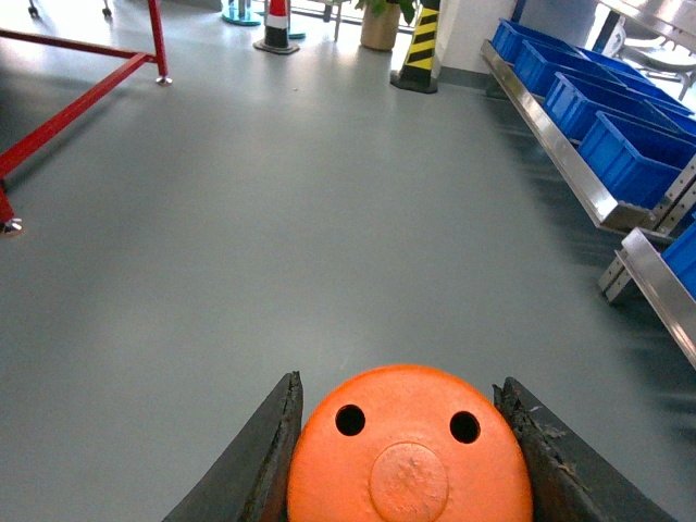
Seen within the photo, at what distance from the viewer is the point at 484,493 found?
7.3 centimetres

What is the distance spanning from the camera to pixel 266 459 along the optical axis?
0.223 ft

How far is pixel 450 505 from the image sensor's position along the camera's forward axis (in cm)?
7.0

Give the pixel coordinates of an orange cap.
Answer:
[408, 458]

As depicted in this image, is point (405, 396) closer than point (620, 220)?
Yes

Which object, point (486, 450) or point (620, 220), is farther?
point (620, 220)

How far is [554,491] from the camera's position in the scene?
69 mm

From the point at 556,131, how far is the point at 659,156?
42.7 cm

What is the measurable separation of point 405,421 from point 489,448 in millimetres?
16

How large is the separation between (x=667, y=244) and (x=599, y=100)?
104.8 centimetres

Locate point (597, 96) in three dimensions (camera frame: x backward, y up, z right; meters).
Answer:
(-2.105, 0.854, 1.189)

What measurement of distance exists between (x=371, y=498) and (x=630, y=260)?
158.8cm

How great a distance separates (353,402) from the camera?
0.267 feet

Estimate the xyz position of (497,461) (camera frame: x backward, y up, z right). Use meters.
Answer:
(-0.077, -0.034, 0.025)

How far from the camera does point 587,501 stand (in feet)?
0.21

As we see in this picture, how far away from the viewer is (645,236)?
4.555ft

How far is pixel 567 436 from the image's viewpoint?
2.74 inches
